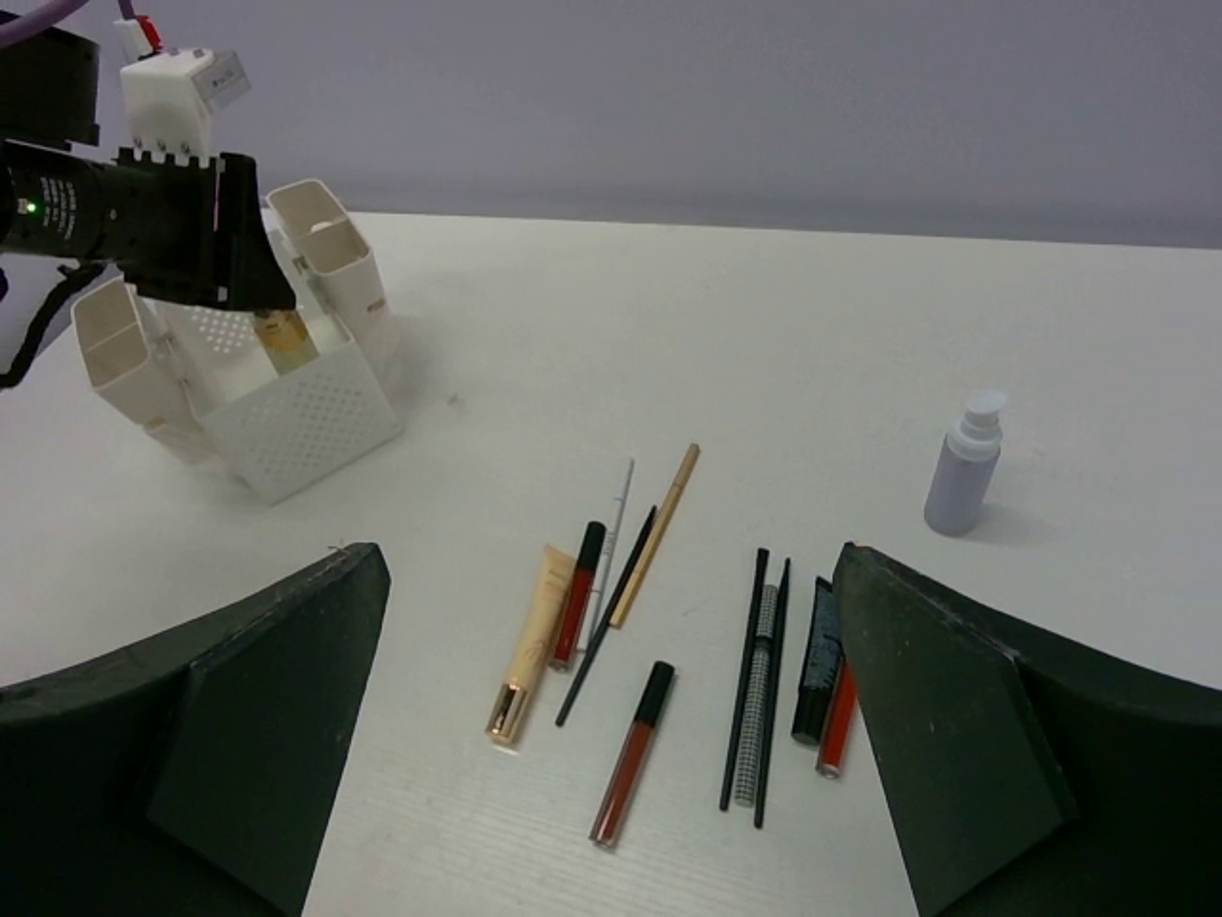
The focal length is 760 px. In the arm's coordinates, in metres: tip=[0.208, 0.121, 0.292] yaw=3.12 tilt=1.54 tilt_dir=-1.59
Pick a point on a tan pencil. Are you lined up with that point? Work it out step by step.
Tan pencil: pixel (655, 532)
Spot straight below the gripper: (696, 867)
Error right in the image ≈ -0.012 m
Error up in the image ≈ 0.201 m
Image right, in the arm's axes = (cos(yaw), sin(yaw)) = (cos(3.12), sin(3.12)) = (-1.000, 0.022)
Image up, in the arm's axes = (-sin(yaw), cos(yaw)) = (-0.022, -1.000)
Move = error right × image right + error up × image up = -0.012 × (-1.000, 0.022) + 0.201 × (-0.022, -1.000) = (0.008, -0.201) m
Goal = tip + move = (0.208, 0.121) + (0.008, -0.201) = (0.216, -0.080) m
Length of the move = √(0.008² + (-0.201)²) = 0.201 m
Lined up (within 0.02 m)? 0.201 ≥ 0.02, so no
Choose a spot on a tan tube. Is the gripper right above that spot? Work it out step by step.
Tan tube: pixel (535, 640)
Spot straight below the gripper: (696, 867)
Error right in the image ≈ -0.088 m
Error up in the image ≈ 0.123 m
Image right, in the arm's axes = (cos(yaw), sin(yaw)) = (cos(3.12), sin(3.12)) = (-1.000, 0.022)
Image up, in the arm's axes = (-sin(yaw), cos(yaw)) = (-0.022, -1.000)
Move = error right × image right + error up × image up = -0.088 × (-1.000, 0.022) + 0.123 × (-0.022, -1.000) = (0.085, -0.125) m
Goal = tip + move = (0.208, 0.121) + (0.085, -0.125) = (0.293, -0.004) m
Length of the move = √(0.085² + (-0.125)²) = 0.151 m
Lined up (within 0.02 m)? 0.151 ≥ 0.02, so no
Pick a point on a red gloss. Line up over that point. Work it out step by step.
Red gloss: pixel (634, 751)
Spot straight below the gripper: (696, 867)
Error right in the image ≈ -0.029 m
Error up in the image ≈ 0.056 m
Image right, in the arm's axes = (cos(yaw), sin(yaw)) = (cos(3.12), sin(3.12)) = (-1.000, 0.022)
Image up, in the arm's axes = (-sin(yaw), cos(yaw)) = (-0.022, -1.000)
Move = error right × image right + error up × image up = -0.029 × (-1.000, 0.022) + 0.056 × (-0.022, -1.000) = (0.028, -0.057) m
Goal = tip + move = (0.208, 0.121) + (0.028, -0.057) = (0.236, 0.064) m
Length of the move = √(0.028² + (-0.057)²) = 0.064 m
Lined up already (within 0.02 m)? 0.064 ≥ 0.02, so no
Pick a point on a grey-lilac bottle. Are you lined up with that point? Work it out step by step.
Grey-lilac bottle: pixel (965, 469)
Spot straight below the gripper: (696, 867)
Error right in the image ≈ 0.171 m
Error up in the image ≈ 0.188 m
Image right, in the arm's axes = (cos(yaw), sin(yaw)) = (cos(3.12), sin(3.12)) = (-1.000, 0.022)
Image up, in the arm's axes = (-sin(yaw), cos(yaw)) = (-0.022, -1.000)
Move = error right × image right + error up × image up = 0.171 × (-1.000, 0.022) + 0.188 × (-0.022, -1.000) = (-0.175, -0.184) m
Goal = tip + move = (0.208, 0.121) + (-0.175, -0.184) = (0.033, -0.063) m
Length of the move = √((-0.175)² + (-0.184)²) = 0.254 m
Lined up (within 0.02 m)? 0.254 ≥ 0.02, so no
